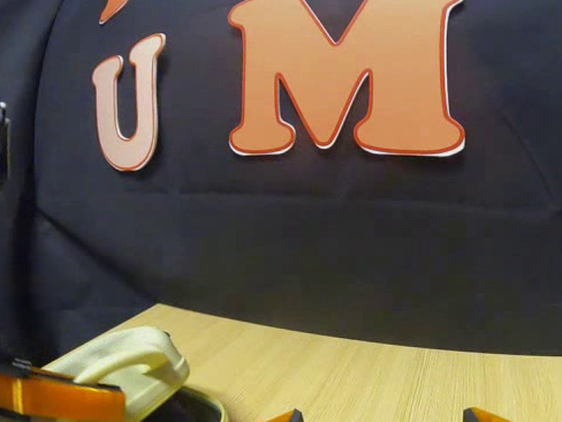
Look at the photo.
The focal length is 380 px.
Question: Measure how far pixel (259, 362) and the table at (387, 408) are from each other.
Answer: 9.6 inches

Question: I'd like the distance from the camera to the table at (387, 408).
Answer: 17.1 inches

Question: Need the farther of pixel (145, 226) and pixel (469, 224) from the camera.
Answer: pixel (145, 226)

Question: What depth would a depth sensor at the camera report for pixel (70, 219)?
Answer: 34.6 inches

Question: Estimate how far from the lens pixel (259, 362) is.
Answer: 23.3 inches

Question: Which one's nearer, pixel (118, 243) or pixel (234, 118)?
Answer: pixel (234, 118)

